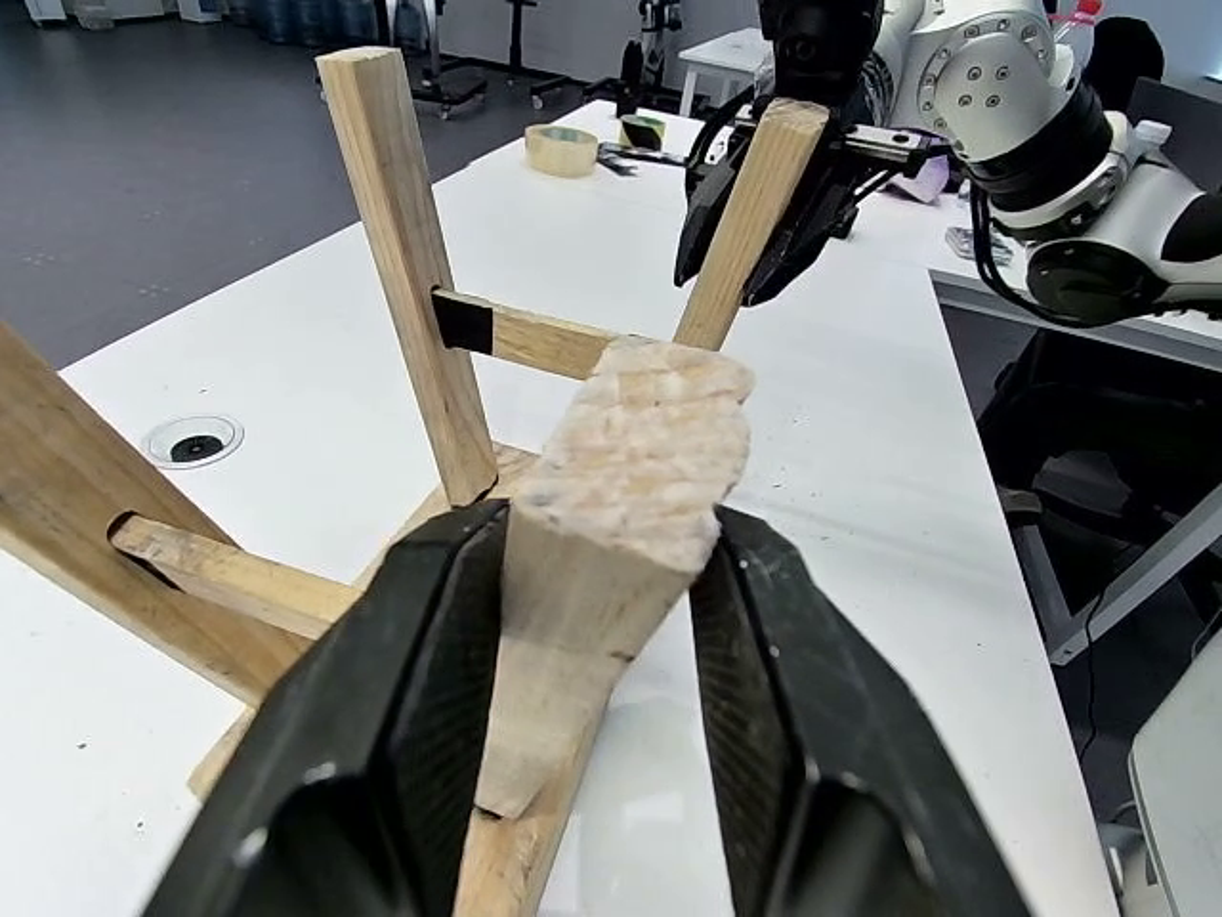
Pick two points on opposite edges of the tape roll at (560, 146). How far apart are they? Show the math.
Real size ≈ 11.7 cm
Opposite edges: (526, 151), (598, 151)
Size in pixels = 598 - 526 = 72 px
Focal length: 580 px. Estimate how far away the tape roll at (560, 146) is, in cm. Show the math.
Distance = focal length · real size / size in pixels = 580 · 11.7 / 72 = 94.2 cm
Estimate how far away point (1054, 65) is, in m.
0.268
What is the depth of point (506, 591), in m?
0.091
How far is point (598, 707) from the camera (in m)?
0.108
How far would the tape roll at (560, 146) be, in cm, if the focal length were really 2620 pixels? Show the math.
Distance = focal length · real size / size in pixels = 2620 · 11.7 / 72 = 425.7 cm
